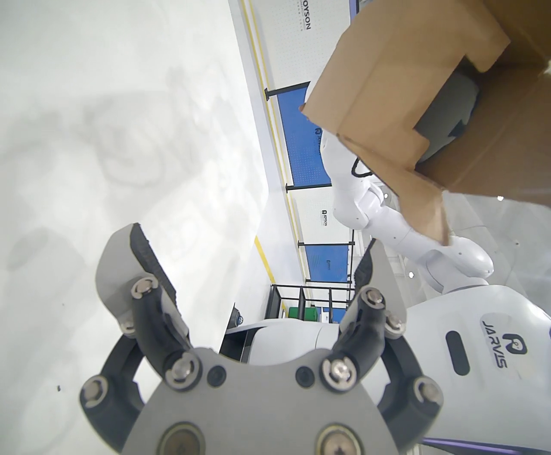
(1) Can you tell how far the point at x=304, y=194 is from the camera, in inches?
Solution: About 143.0 in.
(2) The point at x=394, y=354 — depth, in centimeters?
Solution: About 7.2 cm.
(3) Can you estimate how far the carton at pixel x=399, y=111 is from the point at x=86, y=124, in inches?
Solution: About 9.0 in.
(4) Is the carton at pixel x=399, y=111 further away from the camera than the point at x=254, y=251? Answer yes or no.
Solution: No.
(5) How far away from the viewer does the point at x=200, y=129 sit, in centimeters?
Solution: About 32.8 cm.
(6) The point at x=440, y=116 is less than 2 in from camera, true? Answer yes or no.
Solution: No.
